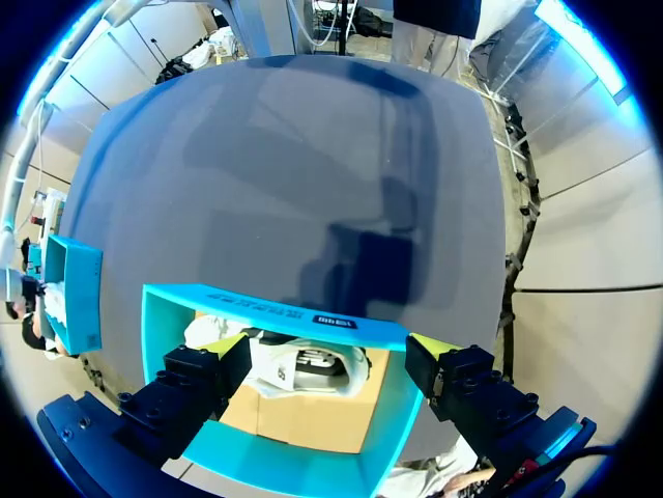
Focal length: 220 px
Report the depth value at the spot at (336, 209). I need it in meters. 0.367
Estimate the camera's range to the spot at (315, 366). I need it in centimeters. 29.1
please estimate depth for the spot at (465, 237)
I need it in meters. 0.360
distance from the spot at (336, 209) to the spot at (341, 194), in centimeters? 2.8
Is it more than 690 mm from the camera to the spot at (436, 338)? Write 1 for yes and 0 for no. 0
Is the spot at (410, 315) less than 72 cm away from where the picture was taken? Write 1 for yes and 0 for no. 1
